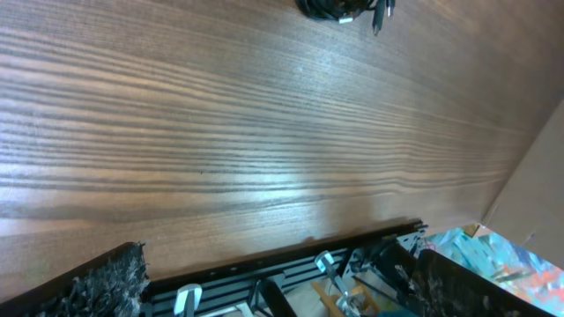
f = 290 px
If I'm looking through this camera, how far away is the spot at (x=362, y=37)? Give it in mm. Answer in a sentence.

Relative to the camera, the spot at (x=362, y=37) sits at a depth of 301 millimeters.

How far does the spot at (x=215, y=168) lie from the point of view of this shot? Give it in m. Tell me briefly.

The spot at (x=215, y=168) sits 0.283 meters from the camera.

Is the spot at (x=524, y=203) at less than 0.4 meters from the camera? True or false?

False

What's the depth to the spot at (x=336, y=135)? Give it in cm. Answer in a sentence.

The spot at (x=336, y=135) appears at a camera distance of 35.0 centimeters.

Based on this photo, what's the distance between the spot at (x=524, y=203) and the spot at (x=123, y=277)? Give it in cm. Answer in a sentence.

The segment joining the spot at (x=524, y=203) and the spot at (x=123, y=277) has a length of 98.2 centimeters.

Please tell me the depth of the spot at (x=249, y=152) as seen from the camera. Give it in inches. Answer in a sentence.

The camera sees the spot at (x=249, y=152) at a depth of 11.6 inches.

